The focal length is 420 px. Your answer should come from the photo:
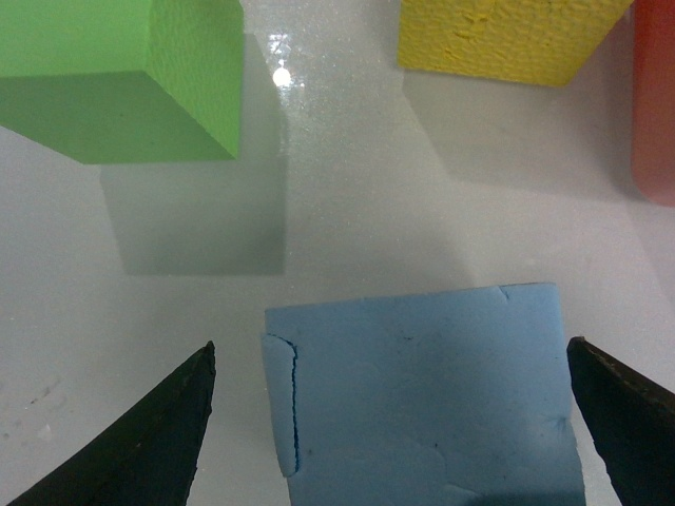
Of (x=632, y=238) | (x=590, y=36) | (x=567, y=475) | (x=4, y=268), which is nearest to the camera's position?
(x=567, y=475)

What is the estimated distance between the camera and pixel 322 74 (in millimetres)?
170

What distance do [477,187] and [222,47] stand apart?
4.13 inches

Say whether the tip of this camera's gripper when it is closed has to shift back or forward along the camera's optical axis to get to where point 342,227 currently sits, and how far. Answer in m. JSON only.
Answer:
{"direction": "forward", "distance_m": 0.061}

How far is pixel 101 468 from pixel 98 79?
90mm

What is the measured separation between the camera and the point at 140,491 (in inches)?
2.74

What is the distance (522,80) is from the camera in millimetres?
151

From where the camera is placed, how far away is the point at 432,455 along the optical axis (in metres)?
0.08

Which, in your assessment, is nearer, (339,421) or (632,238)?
(339,421)

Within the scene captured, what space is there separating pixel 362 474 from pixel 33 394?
0.15 metres

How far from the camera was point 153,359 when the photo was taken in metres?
0.16

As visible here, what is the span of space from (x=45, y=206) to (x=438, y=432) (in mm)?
178

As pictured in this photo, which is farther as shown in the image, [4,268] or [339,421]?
[4,268]

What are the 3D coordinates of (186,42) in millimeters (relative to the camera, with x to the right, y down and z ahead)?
(-44, -62, 119)

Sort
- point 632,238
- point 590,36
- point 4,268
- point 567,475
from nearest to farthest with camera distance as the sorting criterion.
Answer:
1. point 567,475
2. point 590,36
3. point 632,238
4. point 4,268

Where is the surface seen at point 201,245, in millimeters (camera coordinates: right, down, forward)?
(-54, -5, 166)

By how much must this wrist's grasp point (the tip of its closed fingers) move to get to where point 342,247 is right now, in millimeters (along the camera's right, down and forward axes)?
(-6, -27, 60)

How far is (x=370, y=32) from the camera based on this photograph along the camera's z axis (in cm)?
17.0

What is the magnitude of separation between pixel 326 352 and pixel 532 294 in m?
0.04

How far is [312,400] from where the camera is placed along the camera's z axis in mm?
88

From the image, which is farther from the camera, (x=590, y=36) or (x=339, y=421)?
(x=590, y=36)

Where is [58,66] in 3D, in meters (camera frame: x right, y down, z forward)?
(-0.069, -0.047, 0.102)

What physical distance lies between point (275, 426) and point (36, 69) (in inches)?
4.07

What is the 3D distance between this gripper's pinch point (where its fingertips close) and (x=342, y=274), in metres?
0.06

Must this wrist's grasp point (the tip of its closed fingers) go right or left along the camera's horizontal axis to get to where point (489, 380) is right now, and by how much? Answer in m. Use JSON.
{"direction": "right", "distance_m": 0.023}

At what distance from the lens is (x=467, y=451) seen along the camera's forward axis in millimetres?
84

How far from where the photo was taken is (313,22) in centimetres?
17.3
